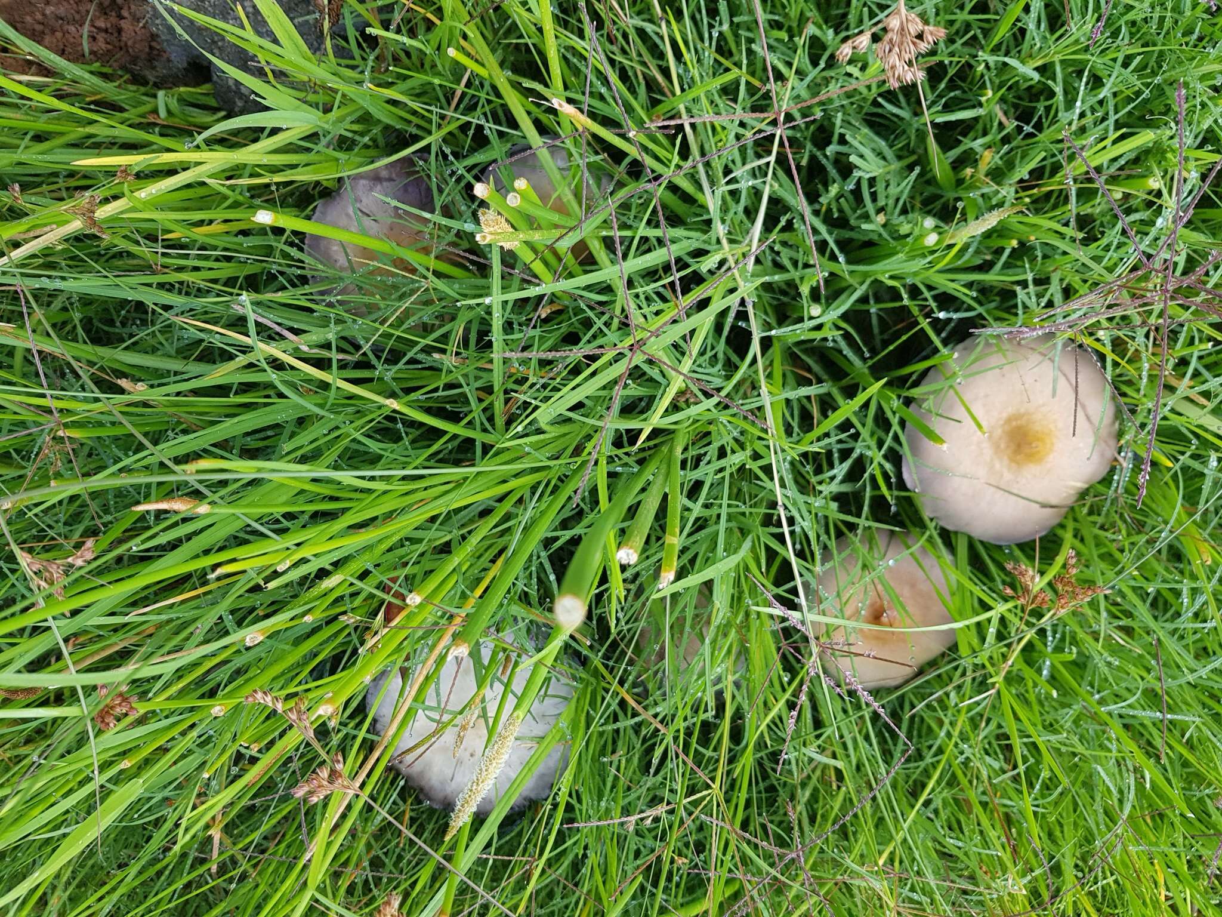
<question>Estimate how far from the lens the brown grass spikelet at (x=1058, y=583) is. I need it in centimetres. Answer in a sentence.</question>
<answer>Along the camera's viewing axis, the brown grass spikelet at (x=1058, y=583) is 32.5 centimeters out.</answer>
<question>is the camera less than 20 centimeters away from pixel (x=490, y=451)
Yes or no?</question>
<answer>no</answer>
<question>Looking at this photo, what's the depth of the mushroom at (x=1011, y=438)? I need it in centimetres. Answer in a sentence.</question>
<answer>The camera sees the mushroom at (x=1011, y=438) at a depth of 32.4 centimeters.</answer>
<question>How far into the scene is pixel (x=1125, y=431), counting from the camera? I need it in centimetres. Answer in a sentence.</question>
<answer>From the viewpoint of this photo, pixel (x=1125, y=431) is 33.9 centimeters away.</answer>
